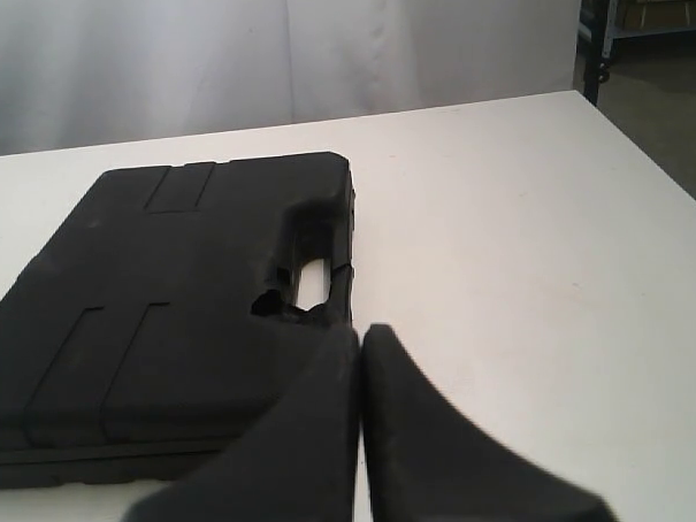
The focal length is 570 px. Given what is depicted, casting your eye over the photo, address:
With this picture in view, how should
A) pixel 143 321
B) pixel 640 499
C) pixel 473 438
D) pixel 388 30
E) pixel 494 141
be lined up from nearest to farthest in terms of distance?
pixel 473 438
pixel 640 499
pixel 143 321
pixel 494 141
pixel 388 30

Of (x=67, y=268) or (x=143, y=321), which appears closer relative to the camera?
(x=143, y=321)

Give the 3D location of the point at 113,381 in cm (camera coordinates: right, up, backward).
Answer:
(-11.5, -5.9, -28.3)

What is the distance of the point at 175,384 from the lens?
0.278 meters

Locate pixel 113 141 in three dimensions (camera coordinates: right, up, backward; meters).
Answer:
(-0.349, 0.177, -0.844)

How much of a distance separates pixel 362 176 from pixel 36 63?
0.541 meters

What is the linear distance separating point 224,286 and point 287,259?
0.054m

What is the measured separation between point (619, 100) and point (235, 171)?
7.268ft

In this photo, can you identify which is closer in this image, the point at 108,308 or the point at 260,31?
the point at 108,308

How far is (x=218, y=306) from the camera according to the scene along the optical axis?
321 millimetres

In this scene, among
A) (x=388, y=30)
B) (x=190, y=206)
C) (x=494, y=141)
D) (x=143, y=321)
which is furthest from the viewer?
(x=388, y=30)

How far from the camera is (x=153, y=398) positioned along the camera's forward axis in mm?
273

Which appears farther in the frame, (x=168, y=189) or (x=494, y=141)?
(x=494, y=141)

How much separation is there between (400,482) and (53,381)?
0.902ft

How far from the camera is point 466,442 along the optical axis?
7.3cm

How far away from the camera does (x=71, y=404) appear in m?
0.275

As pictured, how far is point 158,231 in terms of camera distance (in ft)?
1.288

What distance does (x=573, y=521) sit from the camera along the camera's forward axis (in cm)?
5.2

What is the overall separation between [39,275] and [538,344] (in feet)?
1.040

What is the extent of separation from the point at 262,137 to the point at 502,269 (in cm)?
33.6

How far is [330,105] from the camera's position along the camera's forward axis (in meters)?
0.797

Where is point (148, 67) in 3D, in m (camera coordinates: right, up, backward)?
(-0.276, 0.269, -0.785)

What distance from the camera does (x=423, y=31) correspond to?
2.487 ft
